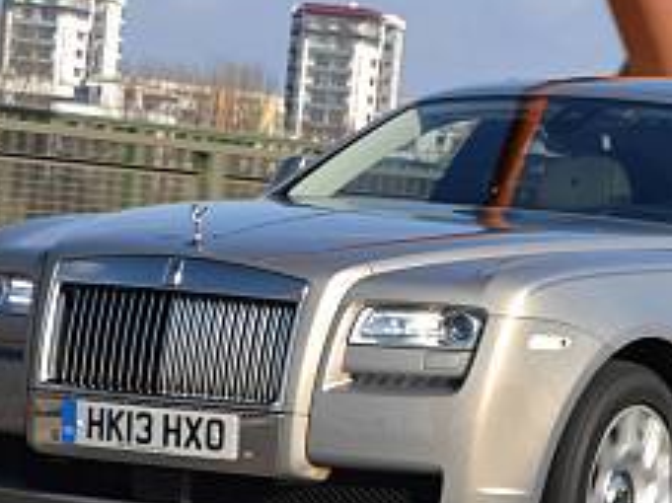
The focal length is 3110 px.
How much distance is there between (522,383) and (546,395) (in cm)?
9

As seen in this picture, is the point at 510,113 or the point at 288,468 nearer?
the point at 288,468

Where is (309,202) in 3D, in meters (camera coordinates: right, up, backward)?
(-0.08, 0.15, -9.62)

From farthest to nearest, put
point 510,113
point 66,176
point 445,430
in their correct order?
point 66,176 > point 510,113 > point 445,430

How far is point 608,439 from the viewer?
8.52 metres

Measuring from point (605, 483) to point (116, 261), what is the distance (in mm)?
1470

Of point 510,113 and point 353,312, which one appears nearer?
point 353,312

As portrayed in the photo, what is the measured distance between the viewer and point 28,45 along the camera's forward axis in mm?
70289

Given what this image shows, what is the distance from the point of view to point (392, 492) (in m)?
8.23

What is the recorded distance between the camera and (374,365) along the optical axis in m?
8.17

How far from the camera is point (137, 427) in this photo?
833cm

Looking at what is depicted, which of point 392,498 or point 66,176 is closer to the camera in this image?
point 392,498

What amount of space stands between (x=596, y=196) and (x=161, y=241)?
5.22ft

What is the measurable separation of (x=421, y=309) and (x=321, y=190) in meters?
1.86

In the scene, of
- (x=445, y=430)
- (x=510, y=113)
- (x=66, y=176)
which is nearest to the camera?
(x=445, y=430)

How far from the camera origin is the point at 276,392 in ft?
26.8

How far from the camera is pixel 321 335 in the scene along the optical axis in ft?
26.7

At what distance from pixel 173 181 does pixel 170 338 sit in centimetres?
1173

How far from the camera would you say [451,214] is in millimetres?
9216

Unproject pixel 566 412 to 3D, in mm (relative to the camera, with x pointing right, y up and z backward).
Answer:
(620, -434, -8334)

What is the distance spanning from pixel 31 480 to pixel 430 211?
1.50 m

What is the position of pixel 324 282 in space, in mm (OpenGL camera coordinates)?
(-31, -82, -8193)

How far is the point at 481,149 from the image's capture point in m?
9.87
